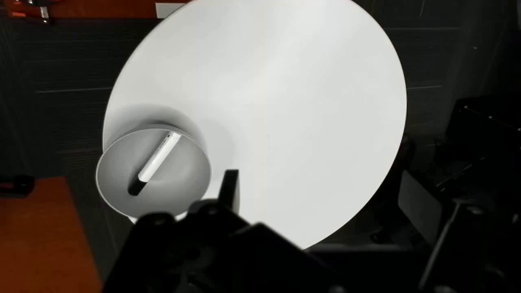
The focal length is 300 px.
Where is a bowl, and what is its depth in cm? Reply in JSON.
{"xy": [183, 175], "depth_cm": 54.2}
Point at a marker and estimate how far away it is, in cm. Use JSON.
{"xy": [158, 158], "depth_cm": 49.0}
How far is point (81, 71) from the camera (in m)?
1.08
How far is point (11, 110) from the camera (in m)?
1.08
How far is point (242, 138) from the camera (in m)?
0.56
